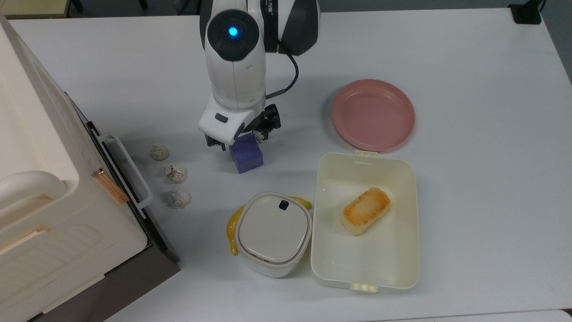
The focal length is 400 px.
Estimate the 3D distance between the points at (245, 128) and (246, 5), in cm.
21.1
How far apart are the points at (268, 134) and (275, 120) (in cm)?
7.1
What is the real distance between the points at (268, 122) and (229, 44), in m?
0.301
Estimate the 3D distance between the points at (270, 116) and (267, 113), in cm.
1.2
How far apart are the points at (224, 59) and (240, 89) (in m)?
0.060
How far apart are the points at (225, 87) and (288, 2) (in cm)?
15.8
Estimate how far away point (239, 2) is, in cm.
57.6
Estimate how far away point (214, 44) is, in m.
0.525
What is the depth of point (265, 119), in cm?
81.2
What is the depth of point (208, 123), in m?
0.643
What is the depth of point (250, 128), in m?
0.722
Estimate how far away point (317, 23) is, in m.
0.610
